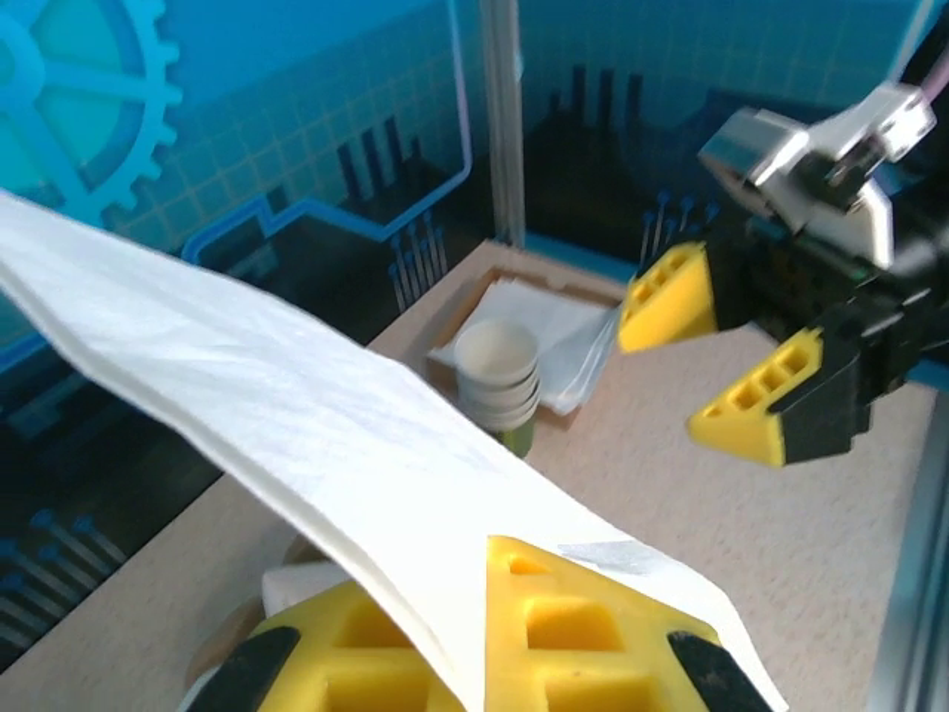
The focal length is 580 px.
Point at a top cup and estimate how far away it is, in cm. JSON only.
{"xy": [496, 352], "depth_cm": 60.7}
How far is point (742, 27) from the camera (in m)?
0.67
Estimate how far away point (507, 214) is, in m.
1.04
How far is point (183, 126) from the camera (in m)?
0.55
